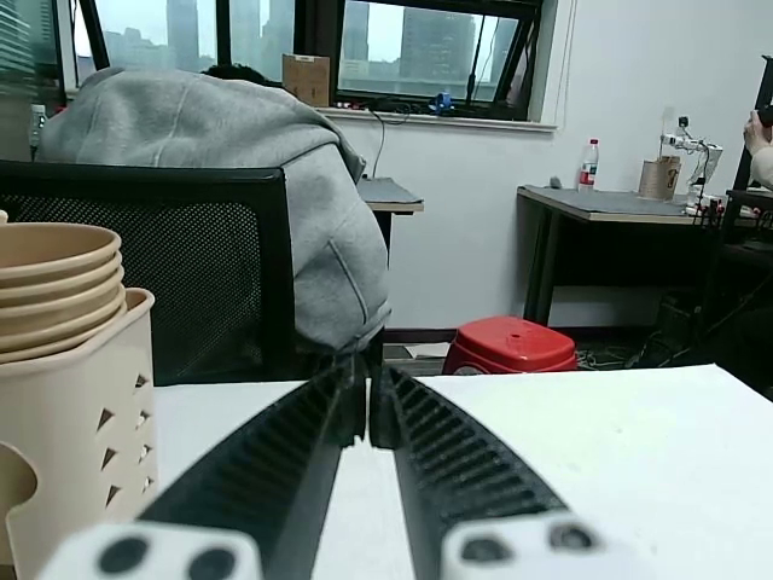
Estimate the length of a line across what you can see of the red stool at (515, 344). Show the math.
Real size ≈ 23.9 cm
Edges: (450, 346), (574, 343)
Size in pixels = √((574 − 450)² + (346 − 343)²) = 124 px
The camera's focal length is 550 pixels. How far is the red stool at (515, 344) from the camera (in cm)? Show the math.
Depth = focal length × real size / size in pixels = 550 × 23.9 / 124 = 106.0 cm
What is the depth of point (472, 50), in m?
1.571
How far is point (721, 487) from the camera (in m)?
0.346
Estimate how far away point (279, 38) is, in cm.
152.5
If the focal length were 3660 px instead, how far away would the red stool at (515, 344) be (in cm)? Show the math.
Depth = focal length × real size / size in pixels = 3660 × 23.9 / 124 = 705.4 cm
